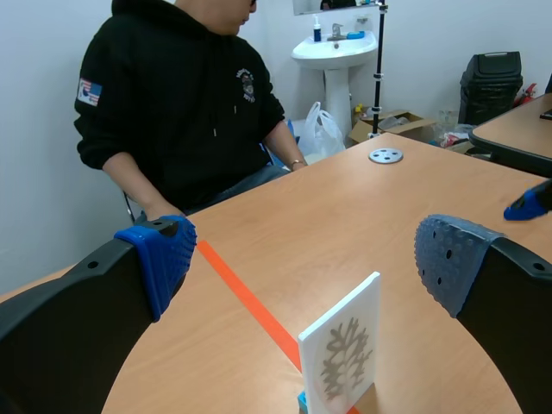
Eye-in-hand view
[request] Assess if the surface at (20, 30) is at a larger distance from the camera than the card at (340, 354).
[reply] Yes
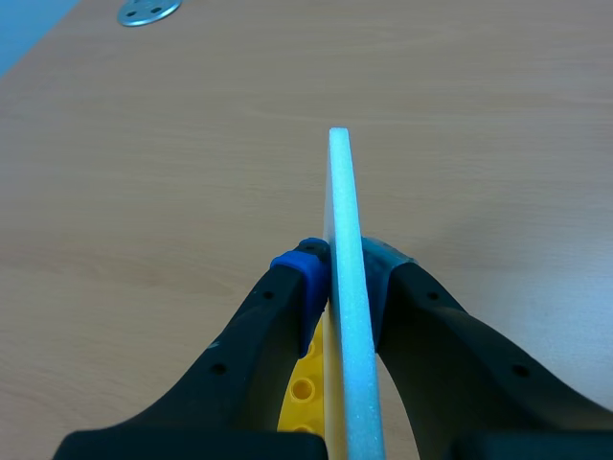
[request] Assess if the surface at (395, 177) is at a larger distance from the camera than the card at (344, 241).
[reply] Yes
